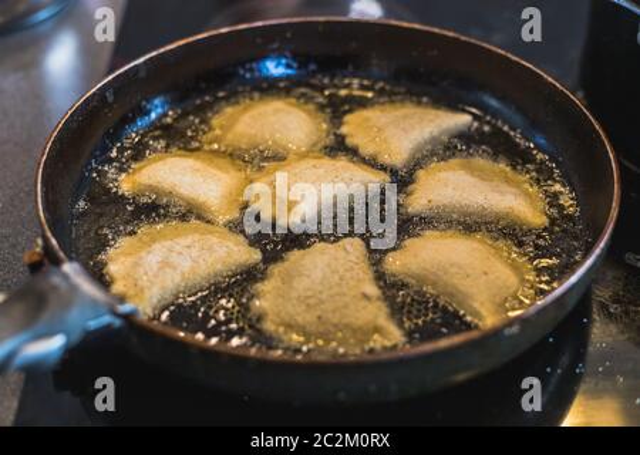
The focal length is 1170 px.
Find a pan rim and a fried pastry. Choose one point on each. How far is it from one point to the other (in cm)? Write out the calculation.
Pan rim: pixel (364, 357), depth ~ 52.1 cm
Fried pastry: pixel (174, 262), depth ~ 60.7 cm
Difference across the image ~ 10.3 cm
Depth difference = 60.7 - 52.1 = 8.6 cm
Distance = sqrt(difference across the image**2 + depth difference**2) = sqrt(10.3**2 + 8.6**2) = 13.4 cm
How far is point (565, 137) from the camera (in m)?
0.679
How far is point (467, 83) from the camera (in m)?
0.733
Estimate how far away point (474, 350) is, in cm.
53.1
